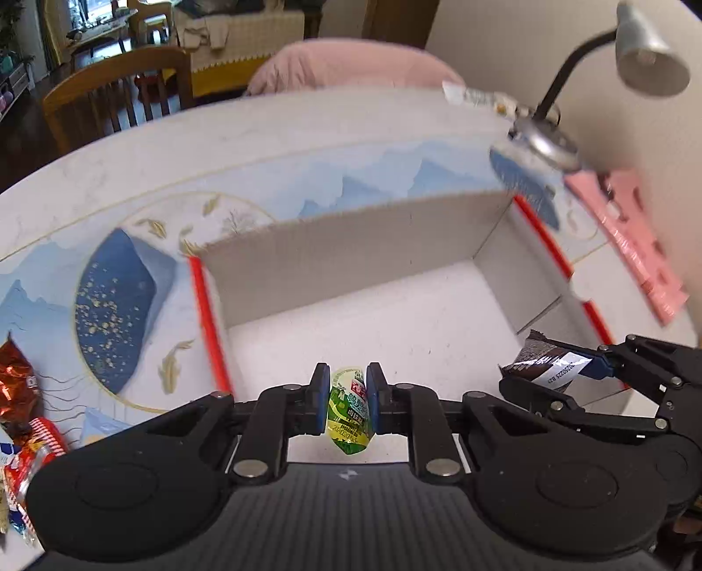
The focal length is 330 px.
Compute the depth of the desk lamp at [548, 140] in camera coordinates. I need it in inches. Number only.

20.7

Of the wooden chair at [119, 91] and the white cardboard box at [351, 263], which sits deeper in the scene?

wooden chair

Which has the lower depth value, the surface at [503, 297] or the green snack packet at [349, 414]?

green snack packet at [349, 414]

Give the 3D distance separating the wooden chair at [119, 91] and the desk lamp at [548, 140]. I need it in inches. Number only.

41.6

How much distance separates the camera from the surface at [80, 191]? I need it in inches. Number only.

12.8

Taking depth into account, what's the distance between the white cardboard box at [351, 263] and the surface at [80, 191]? I need it in inches. Number only.

15.5

